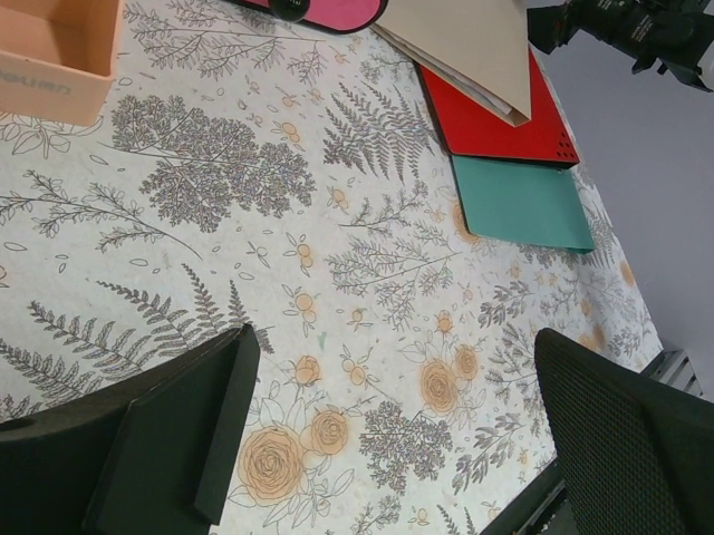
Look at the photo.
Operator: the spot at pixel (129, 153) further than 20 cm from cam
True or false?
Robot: true
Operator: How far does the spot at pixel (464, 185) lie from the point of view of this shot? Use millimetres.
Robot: 471 mm
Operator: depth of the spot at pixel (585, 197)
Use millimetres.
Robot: 668 mm
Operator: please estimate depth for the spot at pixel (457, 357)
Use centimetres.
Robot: 38.8 cm
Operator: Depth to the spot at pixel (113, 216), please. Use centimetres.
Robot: 26.1 cm
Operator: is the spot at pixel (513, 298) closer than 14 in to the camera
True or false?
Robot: false
